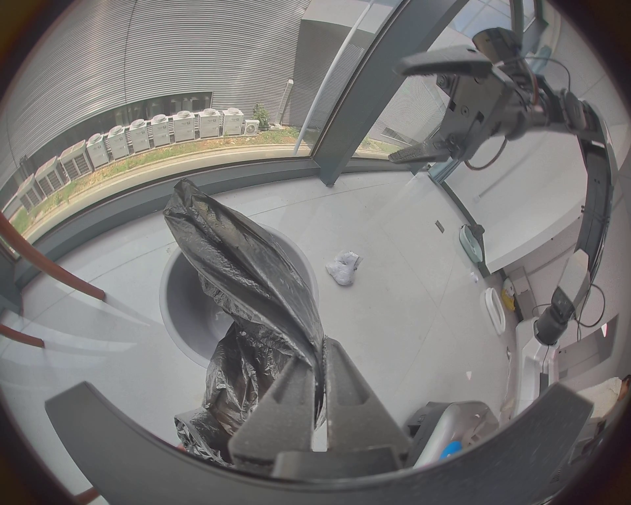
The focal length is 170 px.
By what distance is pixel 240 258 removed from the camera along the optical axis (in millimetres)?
79

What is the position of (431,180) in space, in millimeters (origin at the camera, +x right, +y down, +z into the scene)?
(1659, -1039, 2044)

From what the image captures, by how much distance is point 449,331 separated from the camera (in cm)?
71.4

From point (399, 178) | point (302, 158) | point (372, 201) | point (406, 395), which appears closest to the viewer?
point (406, 395)

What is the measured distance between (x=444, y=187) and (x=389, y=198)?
1.980 m

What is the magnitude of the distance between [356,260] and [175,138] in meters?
0.666

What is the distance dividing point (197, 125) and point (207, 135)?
2.05 inches

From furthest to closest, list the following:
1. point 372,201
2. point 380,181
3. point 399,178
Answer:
point 399,178 → point 380,181 → point 372,201

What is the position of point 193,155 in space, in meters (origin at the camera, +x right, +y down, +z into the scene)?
(-0.393, -0.317, 0.432)

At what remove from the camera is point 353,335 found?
0.507 m

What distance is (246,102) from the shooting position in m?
0.394

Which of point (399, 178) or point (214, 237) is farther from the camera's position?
point (399, 178)

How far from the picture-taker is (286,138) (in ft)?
2.035

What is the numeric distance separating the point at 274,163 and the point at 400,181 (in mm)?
1182

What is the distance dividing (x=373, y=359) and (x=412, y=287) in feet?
1.358

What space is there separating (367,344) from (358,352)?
4.7cm

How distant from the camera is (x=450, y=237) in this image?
129.1cm

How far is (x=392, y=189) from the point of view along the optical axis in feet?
3.867

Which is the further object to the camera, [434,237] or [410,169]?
[410,169]

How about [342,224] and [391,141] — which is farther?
[391,141]

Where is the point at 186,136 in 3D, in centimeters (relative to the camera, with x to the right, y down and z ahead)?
(-37.9, -34.4, 36.5)

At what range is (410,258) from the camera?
2.766 ft

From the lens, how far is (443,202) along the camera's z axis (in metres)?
1.768
